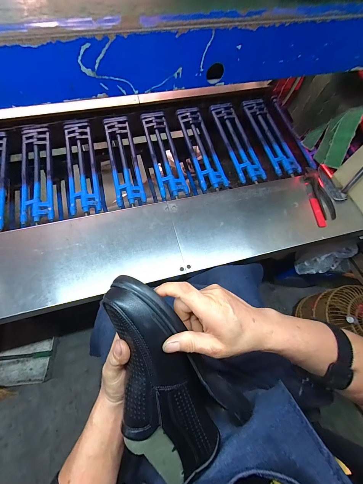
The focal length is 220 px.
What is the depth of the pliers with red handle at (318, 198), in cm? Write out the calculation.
Endpoints: (306, 168), (325, 225)
True size ~ 19.2 cm
Size in pixels = sqrt((325 - 306)**2 + (225 - 168)**2) = 60 px
Depth = focal length * true size / size in pixels = 220 * 19.2 / 60 = 70.4 cm
